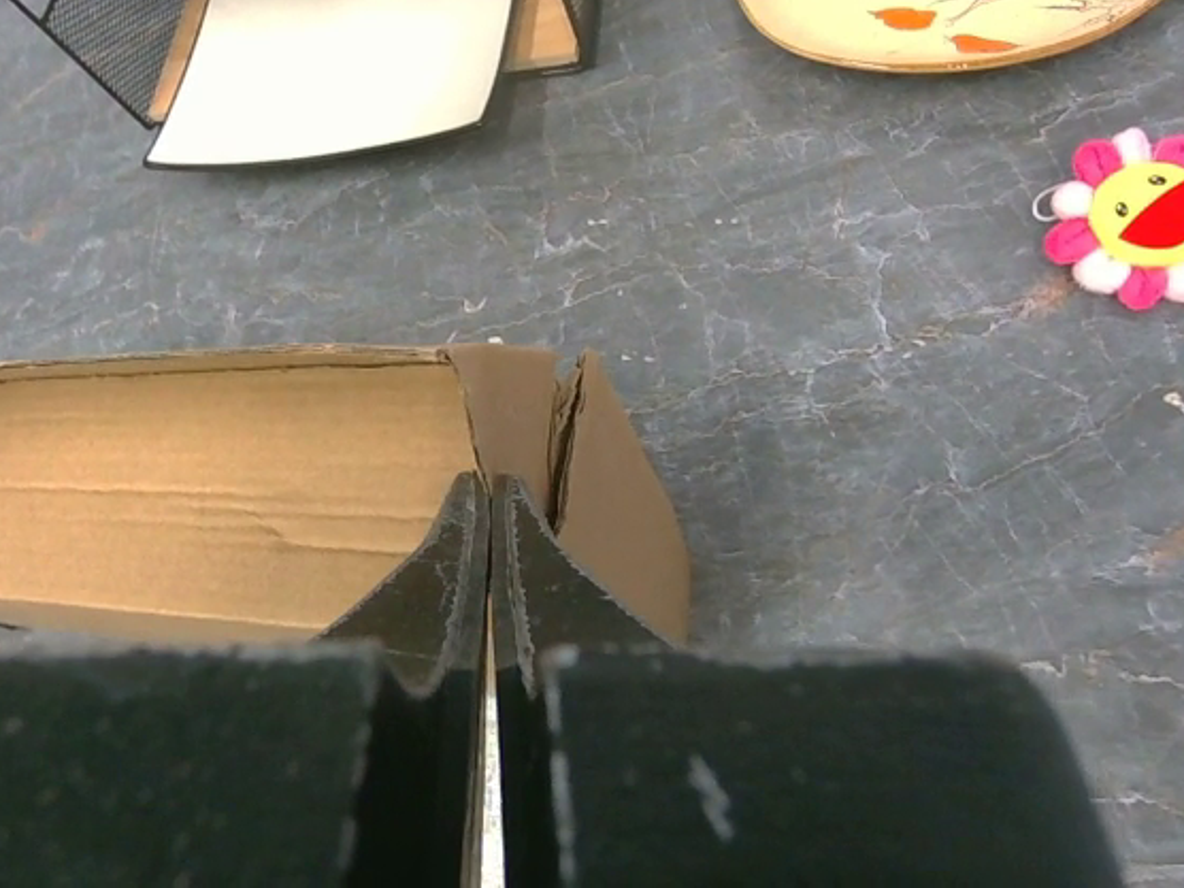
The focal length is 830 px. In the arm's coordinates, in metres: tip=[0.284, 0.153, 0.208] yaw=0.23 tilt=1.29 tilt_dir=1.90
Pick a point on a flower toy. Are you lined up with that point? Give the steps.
Flower toy: pixel (1121, 233)
Where the gripper would land if lowered straight down: (676, 625)
Gap right in the picture ≈ 0.179 m
Gap up in the picture ≈ 0.128 m
Picture right, in the arm's axes = (cos(yaw), sin(yaw)) = (cos(0.23), sin(0.23)) = (0.974, 0.228)
Picture up, in the arm's axes = (-sin(yaw), cos(yaw)) = (-0.228, 0.974)
Move = gap right · picture right + gap up · picture up = 0.179 · (0.974, 0.228) + 0.128 · (-0.228, 0.974) = (0.145, 0.165) m
New position = tip + move = (0.284, 0.153) + (0.145, 0.165) = (0.429, 0.318) m
Distance to move = √(0.145² + 0.165²) = 0.220 m
Lined up (within 0.02 m)? 0.220 ≥ 0.02, so no
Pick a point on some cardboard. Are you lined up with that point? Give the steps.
Cardboard: pixel (190, 495)
Where the gripper would land if lowered straight down: (676, 625)
Gap right in the picture ≈ -0.087 m
Gap up in the picture ≈ 0.015 m
Picture right, in the arm's axes = (cos(yaw), sin(yaw)) = (cos(0.23), sin(0.23)) = (0.974, 0.228)
Picture up, in the arm's axes = (-sin(yaw), cos(yaw)) = (-0.228, 0.974)
Move = gap right · picture right + gap up · picture up = -0.087 · (0.974, 0.228) + 0.015 · (-0.228, 0.974) = (-0.088, -0.005) m
New position = tip + move = (0.284, 0.153) + (-0.088, -0.005) = (0.196, 0.148) m
Distance to move = √((-0.088)² + (-0.005)²) = 0.088 m
Lined up (within 0.02 m)? 0.088 ≥ 0.02, so no
